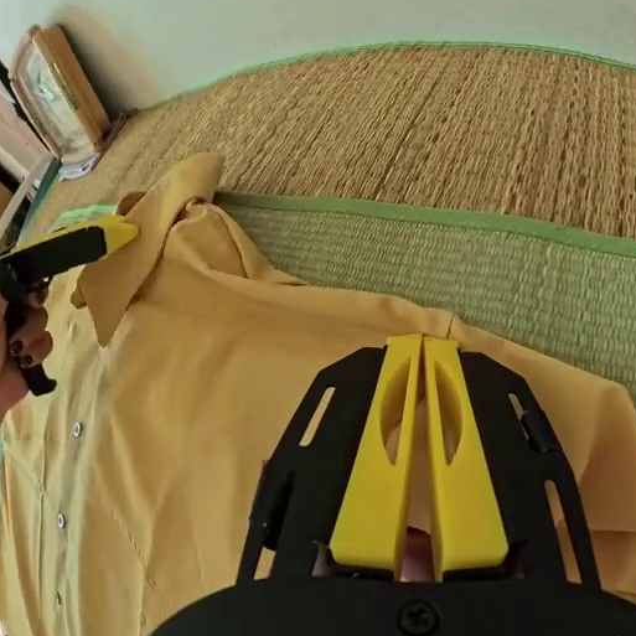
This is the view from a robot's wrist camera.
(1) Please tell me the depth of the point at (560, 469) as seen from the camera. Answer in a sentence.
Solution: I'd say 60 mm.
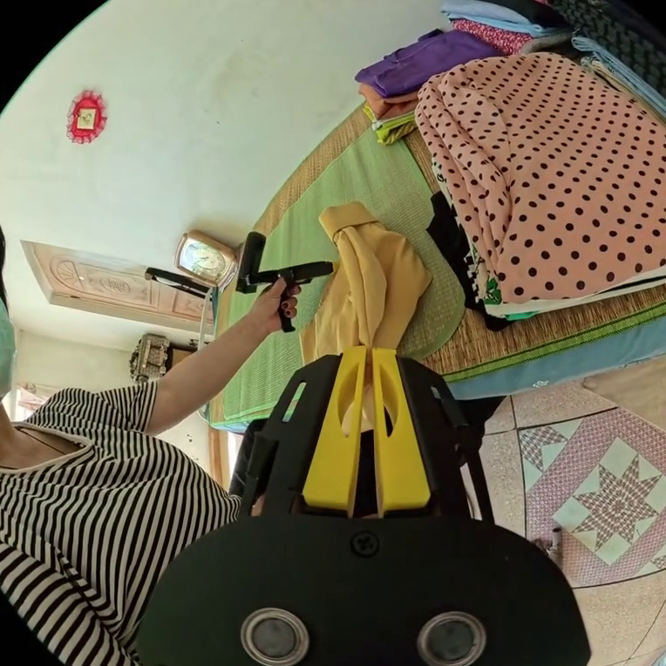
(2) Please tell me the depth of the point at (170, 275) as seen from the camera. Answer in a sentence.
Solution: I'd say 1333 mm.
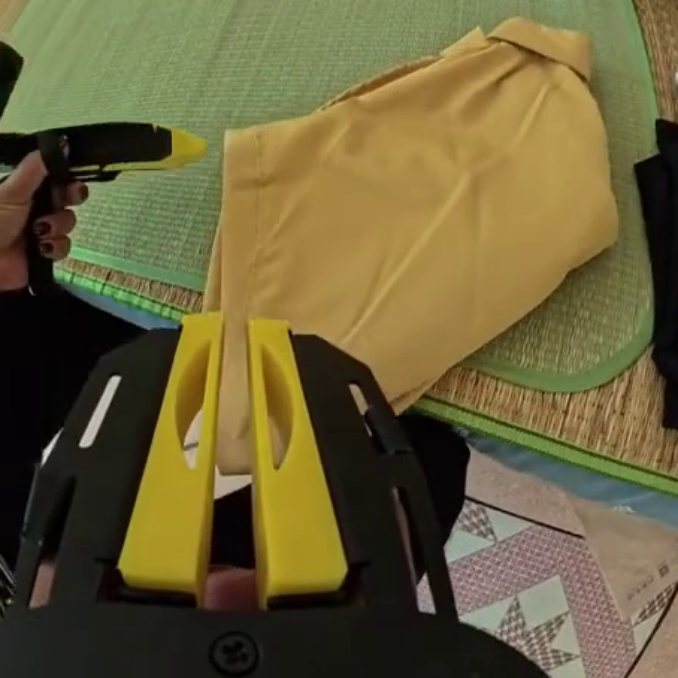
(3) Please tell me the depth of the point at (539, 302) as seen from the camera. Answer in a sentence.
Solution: I'd say 254 mm.
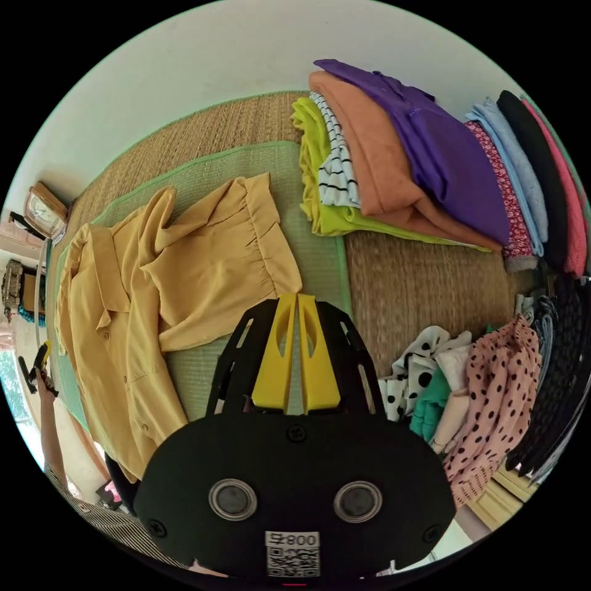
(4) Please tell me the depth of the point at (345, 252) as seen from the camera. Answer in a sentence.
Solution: I'd say 185 mm.
